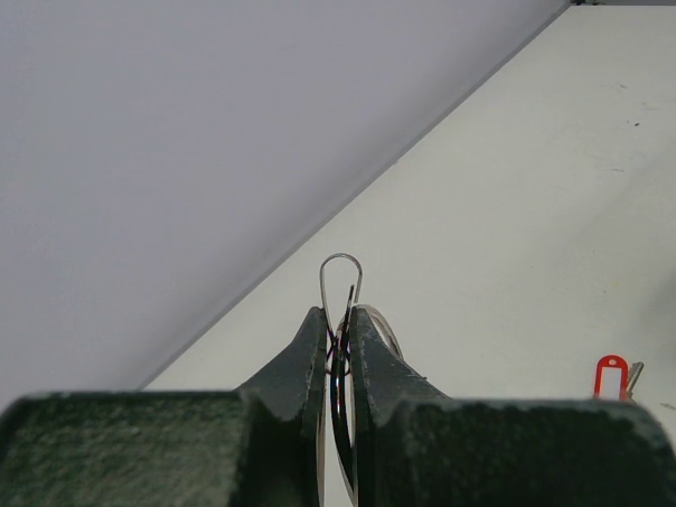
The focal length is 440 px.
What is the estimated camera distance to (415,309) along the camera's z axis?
49.4cm

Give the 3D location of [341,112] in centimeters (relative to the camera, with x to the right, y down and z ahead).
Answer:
(0.6, -20.5, 64.3)

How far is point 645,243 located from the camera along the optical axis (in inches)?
16.14

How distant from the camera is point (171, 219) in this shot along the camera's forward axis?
591 mm

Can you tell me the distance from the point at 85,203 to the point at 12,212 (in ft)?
0.240

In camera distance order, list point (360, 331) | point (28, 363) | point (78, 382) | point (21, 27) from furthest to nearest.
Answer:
point (78, 382)
point (28, 363)
point (21, 27)
point (360, 331)

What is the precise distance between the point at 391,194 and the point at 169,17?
352 millimetres

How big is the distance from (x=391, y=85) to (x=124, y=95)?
367 millimetres

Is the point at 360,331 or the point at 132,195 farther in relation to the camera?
the point at 132,195

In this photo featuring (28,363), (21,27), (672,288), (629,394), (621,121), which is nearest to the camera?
(629,394)

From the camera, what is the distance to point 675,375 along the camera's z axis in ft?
1.089

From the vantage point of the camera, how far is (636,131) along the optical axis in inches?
19.54

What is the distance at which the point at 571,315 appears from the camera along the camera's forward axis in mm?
402

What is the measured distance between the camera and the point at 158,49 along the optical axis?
1.633 ft

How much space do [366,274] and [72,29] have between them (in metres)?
0.417

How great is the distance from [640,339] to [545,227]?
156 millimetres

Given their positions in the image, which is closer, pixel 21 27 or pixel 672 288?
pixel 672 288

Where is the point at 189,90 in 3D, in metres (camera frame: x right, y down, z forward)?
(-0.178, -0.196, 0.532)

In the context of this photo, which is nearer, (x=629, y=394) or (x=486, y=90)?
(x=629, y=394)

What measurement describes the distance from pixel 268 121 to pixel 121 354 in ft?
1.304

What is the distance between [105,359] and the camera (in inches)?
24.90

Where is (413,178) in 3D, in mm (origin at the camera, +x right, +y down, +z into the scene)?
(111, -109, 642)

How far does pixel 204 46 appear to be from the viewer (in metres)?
0.519
